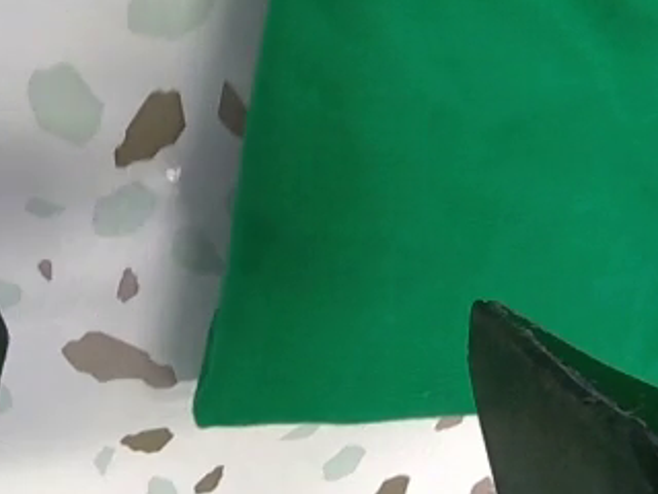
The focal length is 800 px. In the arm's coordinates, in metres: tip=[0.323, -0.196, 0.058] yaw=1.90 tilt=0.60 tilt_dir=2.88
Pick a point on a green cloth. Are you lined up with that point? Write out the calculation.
Green cloth: at (589, 79)
Where the gripper would land if lowered vertically: (167, 223)
Gap right in the image ≈ 0.106 m
Gap up in the image ≈ 0.030 m
Image right, in the arm's axes = (cos(yaw), sin(yaw)) = (cos(1.90), sin(1.90)) = (-0.323, 0.946)
Image up, in the arm's axes = (-sin(yaw), cos(yaw)) = (-0.946, -0.323)
Move = gap right × image right + gap up × image up = 0.106 × (-0.323, 0.946) + 0.030 × (-0.946, -0.323) = (-0.063, 0.091) m
Goal = tip + move = (0.323, -0.196) + (-0.063, 0.091) = (0.260, -0.105) m
Distance to move = √((-0.063)² + 0.091²) = 0.111 m
Lined up (within 0.02 m)? 0.111 ≥ 0.02, so no
